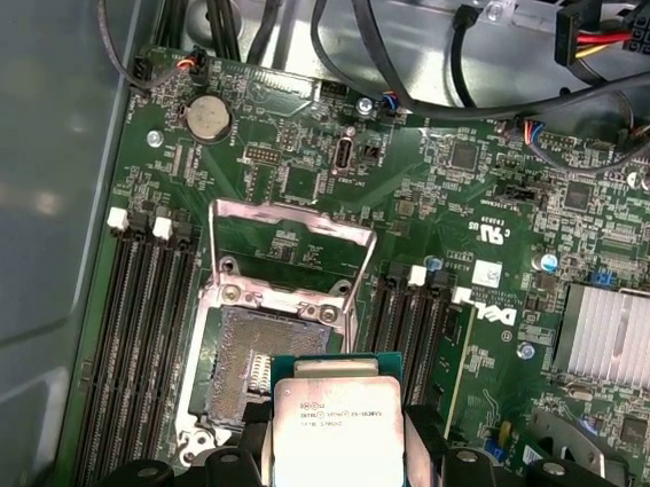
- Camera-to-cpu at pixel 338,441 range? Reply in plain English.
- The depth is 14.1 cm.
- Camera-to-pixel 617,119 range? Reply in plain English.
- The depth is 23.3 cm.
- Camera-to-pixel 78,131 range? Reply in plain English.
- The depth is 18.0 cm.
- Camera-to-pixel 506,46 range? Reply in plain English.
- The depth is 23.3 cm.
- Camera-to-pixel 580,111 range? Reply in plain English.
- The depth is 23.2 cm.
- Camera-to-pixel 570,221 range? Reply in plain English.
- The depth is 22.1 cm.
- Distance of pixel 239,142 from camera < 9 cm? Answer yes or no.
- No
